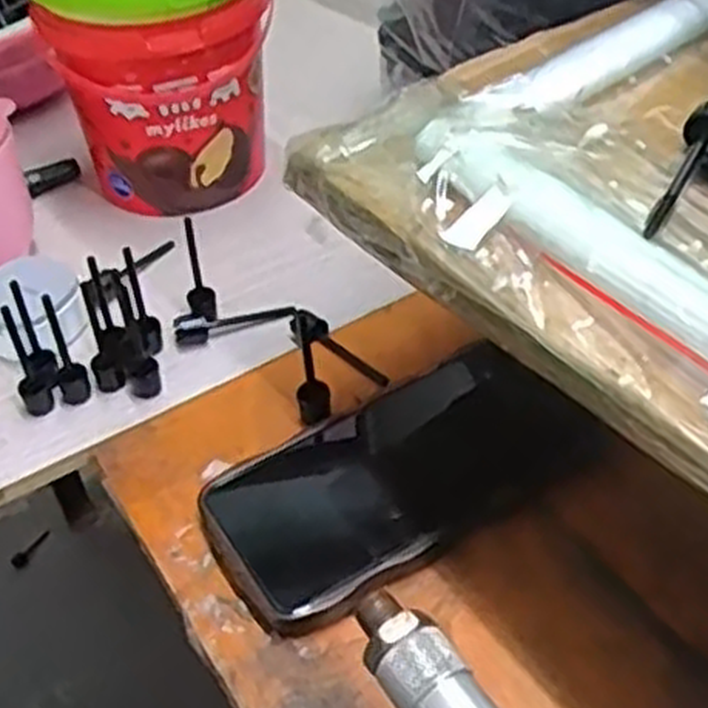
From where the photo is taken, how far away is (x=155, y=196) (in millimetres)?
568

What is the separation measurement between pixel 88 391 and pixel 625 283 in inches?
10.95

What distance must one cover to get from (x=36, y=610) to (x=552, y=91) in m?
1.064

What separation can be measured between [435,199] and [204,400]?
0.180 metres

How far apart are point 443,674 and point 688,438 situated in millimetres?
94

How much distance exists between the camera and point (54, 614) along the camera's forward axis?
47.63 inches

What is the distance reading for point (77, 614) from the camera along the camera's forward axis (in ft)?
3.935

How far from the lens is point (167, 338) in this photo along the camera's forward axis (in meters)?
0.491

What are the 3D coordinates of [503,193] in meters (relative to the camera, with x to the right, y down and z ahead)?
(0.049, -0.053, 0.319)

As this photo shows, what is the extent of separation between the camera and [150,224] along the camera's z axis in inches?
22.06

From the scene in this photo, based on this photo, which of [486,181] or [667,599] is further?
[667,599]

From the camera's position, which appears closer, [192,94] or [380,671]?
[380,671]

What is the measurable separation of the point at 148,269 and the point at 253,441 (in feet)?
0.518

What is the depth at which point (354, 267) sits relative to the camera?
0.545 m

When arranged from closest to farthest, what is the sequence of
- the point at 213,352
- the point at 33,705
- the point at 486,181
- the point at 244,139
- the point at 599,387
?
the point at 599,387, the point at 486,181, the point at 213,352, the point at 244,139, the point at 33,705

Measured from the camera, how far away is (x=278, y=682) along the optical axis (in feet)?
1.170

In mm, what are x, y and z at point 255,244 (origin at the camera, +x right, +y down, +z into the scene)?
(-58, -65, 563)

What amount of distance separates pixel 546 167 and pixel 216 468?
0.195 m

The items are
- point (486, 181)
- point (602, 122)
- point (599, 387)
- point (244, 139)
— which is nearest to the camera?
point (599, 387)

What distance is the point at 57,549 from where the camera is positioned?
126.6cm

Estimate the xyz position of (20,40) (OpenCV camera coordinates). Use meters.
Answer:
(-0.220, -0.207, 0.617)

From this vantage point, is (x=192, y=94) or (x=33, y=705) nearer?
(x=192, y=94)

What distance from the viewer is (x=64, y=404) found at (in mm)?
465
